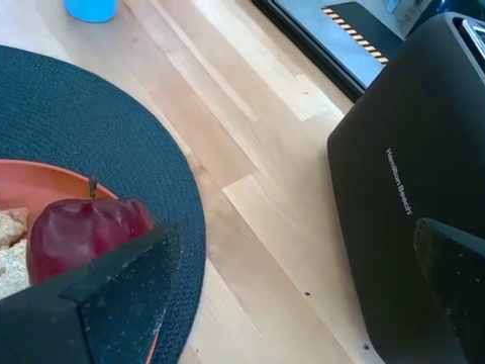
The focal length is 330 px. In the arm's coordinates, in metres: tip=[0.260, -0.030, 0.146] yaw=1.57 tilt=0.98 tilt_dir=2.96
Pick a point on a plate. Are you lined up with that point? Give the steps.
Plate: at (8, 183)
Where the gripper would land, going straight down: (221, 329)
Offset right in the picture ≈ -0.159 m
Offset up in the picture ≈ 0.079 m
Picture right, in the arm's axes = (cos(yaw), sin(yaw)) = (cos(1.57), sin(1.57)) = (0.001, 1.000)
Picture up, in the arm's axes = (-sin(yaw), cos(yaw)) = (-1.000, 0.001)
Move = offset right × picture right + offset up × picture up = -0.159 × (0.001, 1.000) + 0.079 × (-1.000, 0.001) = (-0.079, -0.159) m
Goal = tip + move = (0.260, -0.030) + (-0.079, -0.159) = (0.181, -0.189) m
Length of the move = √((-0.079)² + (-0.159)²) = 0.178 m
Lined up (within 0.02 m)? 0.178 ≥ 0.02, so no
